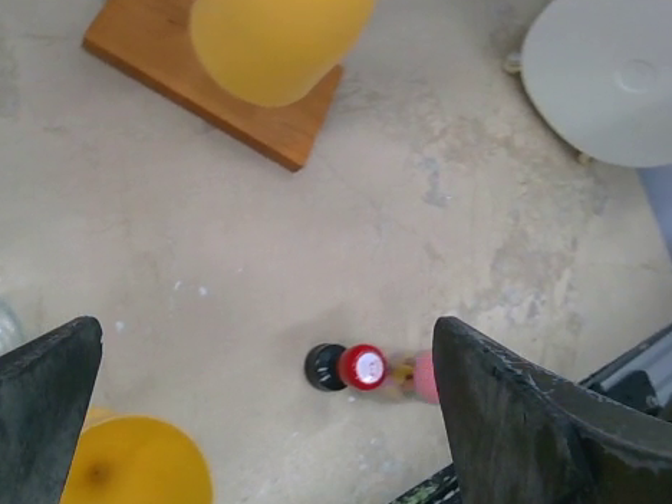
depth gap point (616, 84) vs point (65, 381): 0.479 metres
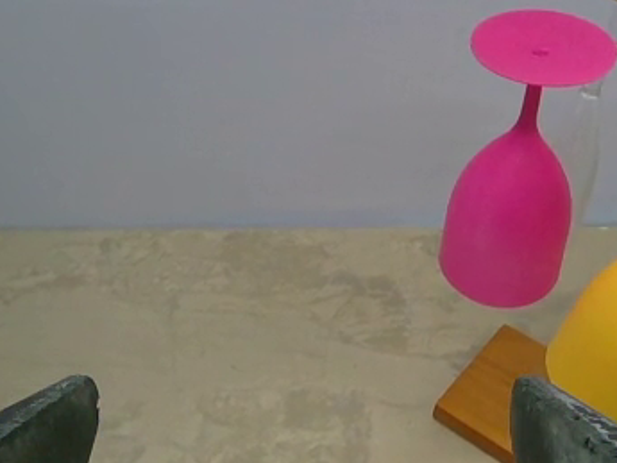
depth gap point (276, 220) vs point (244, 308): 0.101 metres
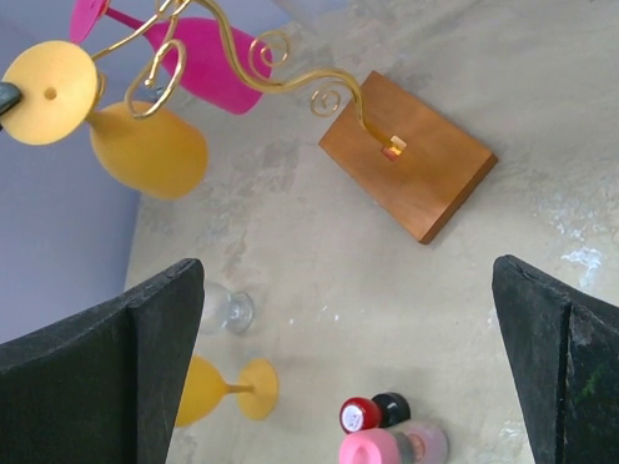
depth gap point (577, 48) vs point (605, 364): 0.385 metres
